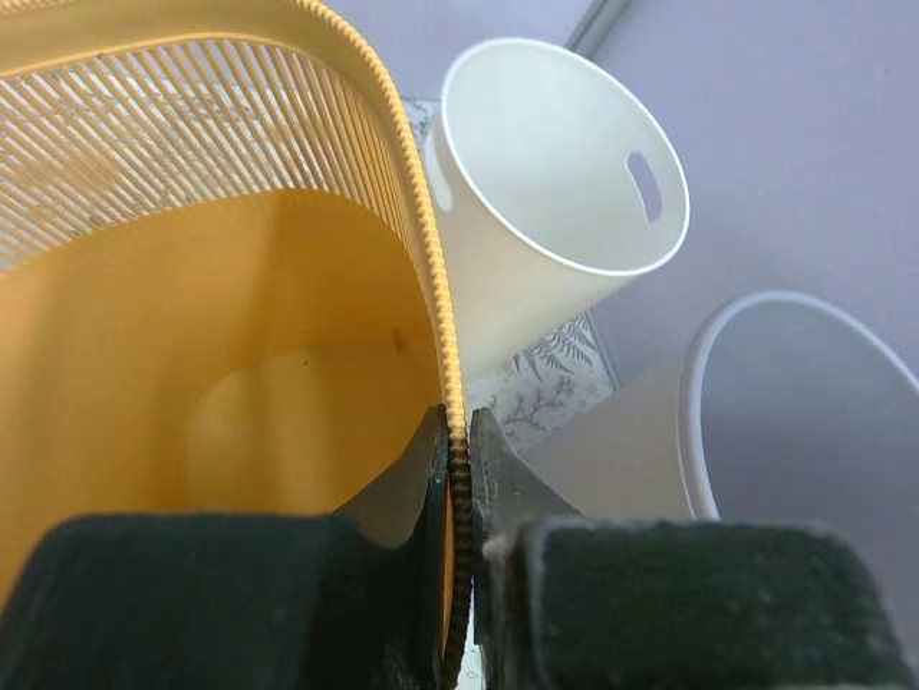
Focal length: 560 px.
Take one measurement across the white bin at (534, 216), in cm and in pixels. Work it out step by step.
Real span ≈ 19.9 cm
Edges: (532, 41), (580, 313)
Span in pixels = √((580 − 532)² + (313 − 41)²) = 276 px
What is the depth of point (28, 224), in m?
0.237
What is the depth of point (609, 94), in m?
0.426
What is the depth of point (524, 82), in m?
0.425
